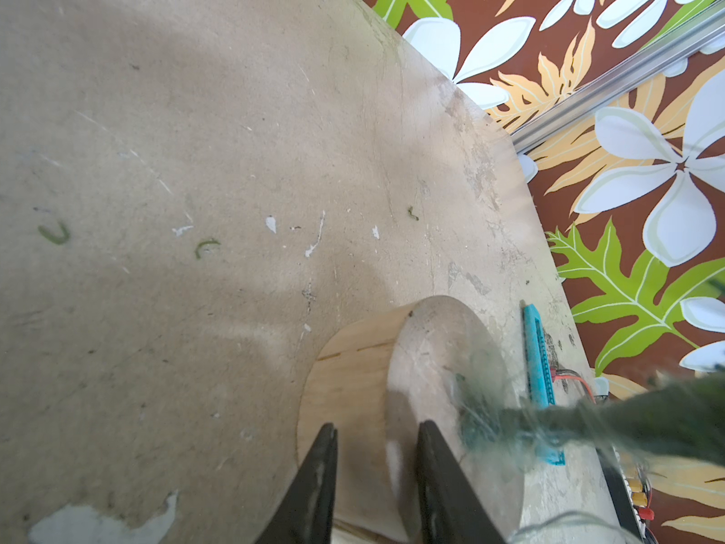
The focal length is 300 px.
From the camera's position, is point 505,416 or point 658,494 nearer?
point 505,416

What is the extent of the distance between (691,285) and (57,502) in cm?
63.9

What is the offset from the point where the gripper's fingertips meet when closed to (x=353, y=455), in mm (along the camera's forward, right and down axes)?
(2, -7, 5)

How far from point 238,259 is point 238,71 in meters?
0.098

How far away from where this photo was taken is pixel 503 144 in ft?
1.589

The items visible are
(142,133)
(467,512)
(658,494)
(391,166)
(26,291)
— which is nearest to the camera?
(467,512)

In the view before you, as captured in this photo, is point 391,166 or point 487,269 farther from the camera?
point 487,269

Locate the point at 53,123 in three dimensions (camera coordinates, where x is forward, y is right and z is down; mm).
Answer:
(103, -100, -45)

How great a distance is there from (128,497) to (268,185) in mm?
119

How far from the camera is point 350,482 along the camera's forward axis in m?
0.097

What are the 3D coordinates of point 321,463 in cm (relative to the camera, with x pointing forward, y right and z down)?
(7.7, -1.0, 4.5)

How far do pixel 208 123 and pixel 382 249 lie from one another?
0.362ft

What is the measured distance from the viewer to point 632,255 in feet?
1.510

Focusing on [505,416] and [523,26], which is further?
[523,26]

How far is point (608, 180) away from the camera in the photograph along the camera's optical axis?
485mm

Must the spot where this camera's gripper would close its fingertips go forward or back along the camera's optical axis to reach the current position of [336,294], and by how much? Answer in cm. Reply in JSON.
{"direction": "forward", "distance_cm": 6.4}

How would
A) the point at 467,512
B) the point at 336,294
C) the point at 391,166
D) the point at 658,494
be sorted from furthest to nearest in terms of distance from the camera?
the point at 658,494 → the point at 391,166 → the point at 336,294 → the point at 467,512

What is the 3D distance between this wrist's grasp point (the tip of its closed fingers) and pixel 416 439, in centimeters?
1.3

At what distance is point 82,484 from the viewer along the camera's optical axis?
0.084 m

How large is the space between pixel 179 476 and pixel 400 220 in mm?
176

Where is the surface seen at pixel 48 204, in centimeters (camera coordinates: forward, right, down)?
(9.6, -9.5, -1.9)

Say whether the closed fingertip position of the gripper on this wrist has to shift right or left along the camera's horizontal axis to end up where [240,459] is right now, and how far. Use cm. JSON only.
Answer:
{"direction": "left", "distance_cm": 4.7}

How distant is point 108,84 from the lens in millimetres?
117

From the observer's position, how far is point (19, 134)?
3.80 inches

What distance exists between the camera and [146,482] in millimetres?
92

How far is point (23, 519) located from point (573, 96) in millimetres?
693

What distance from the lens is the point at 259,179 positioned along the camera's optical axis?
0.149m
